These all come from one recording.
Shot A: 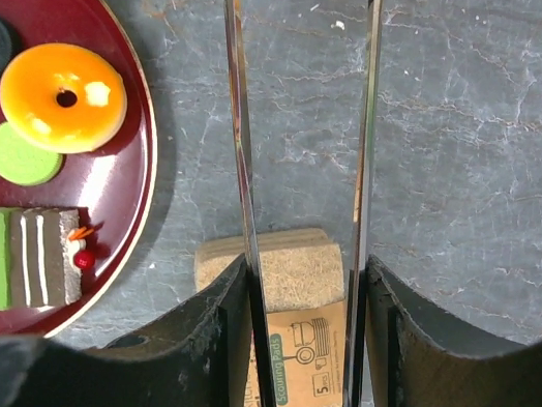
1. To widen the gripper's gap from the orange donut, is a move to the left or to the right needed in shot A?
right
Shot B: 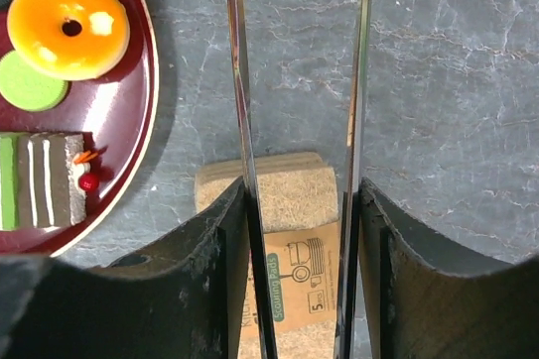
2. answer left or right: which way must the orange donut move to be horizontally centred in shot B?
right
